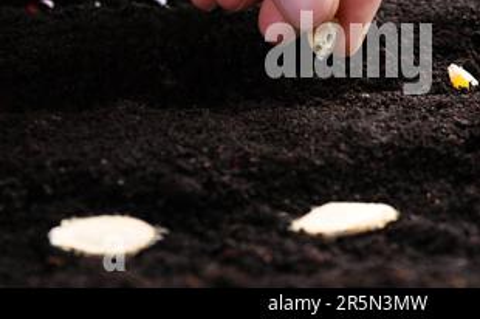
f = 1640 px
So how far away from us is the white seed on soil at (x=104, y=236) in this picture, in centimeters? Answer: The camera is 28.6 cm from the white seed on soil at (x=104, y=236).
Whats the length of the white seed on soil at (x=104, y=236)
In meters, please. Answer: I'd say 0.020 m.
